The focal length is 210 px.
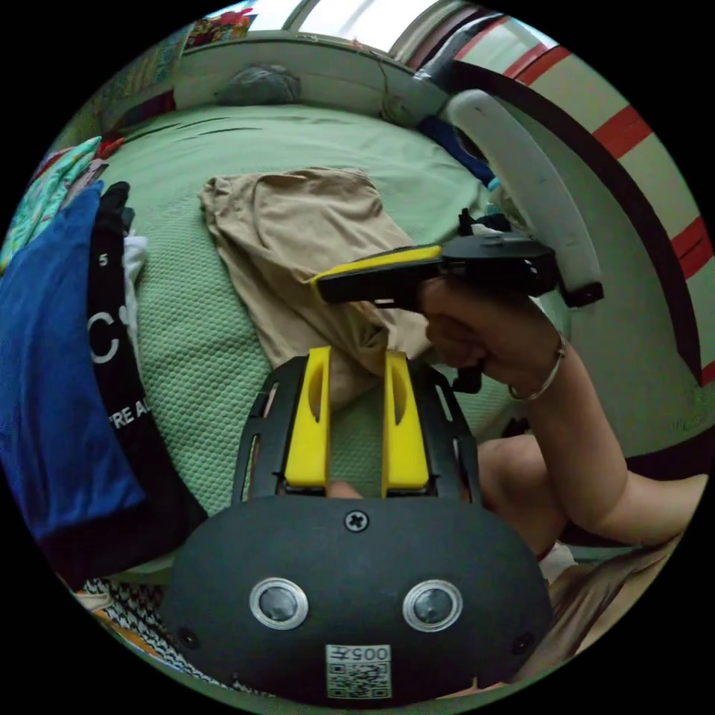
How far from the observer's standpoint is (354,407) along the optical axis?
0.744 ft

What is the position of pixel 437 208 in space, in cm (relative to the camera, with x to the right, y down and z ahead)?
(19.6, -39.2, 42.9)

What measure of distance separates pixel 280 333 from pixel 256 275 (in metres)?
0.075

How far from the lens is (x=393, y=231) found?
1.060 feet

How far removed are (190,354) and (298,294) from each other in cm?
12.9

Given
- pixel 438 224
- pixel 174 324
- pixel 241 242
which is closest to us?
pixel 174 324

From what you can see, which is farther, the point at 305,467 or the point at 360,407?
the point at 360,407

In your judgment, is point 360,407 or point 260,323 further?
point 360,407

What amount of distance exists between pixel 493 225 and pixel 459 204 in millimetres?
120

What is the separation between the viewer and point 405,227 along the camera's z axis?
34.0 cm

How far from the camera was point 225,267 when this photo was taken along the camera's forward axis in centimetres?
19.6

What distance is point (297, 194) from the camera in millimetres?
249

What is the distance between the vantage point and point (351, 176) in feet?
0.926

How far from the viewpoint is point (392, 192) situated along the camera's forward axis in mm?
374

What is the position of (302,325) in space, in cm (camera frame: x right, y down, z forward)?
(-6.3, -3.9, 21.7)

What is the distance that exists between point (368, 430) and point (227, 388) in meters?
0.156

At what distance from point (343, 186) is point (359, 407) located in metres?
0.354

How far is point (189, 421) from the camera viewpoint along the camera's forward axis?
158mm

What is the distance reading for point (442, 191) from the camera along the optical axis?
0.489m

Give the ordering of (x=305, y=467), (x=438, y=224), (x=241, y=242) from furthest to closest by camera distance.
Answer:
(x=438, y=224)
(x=241, y=242)
(x=305, y=467)

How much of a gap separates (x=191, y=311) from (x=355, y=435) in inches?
8.78

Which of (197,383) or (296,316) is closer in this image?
(197,383)

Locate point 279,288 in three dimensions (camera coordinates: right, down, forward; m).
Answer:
(-0.086, -0.077, 0.204)
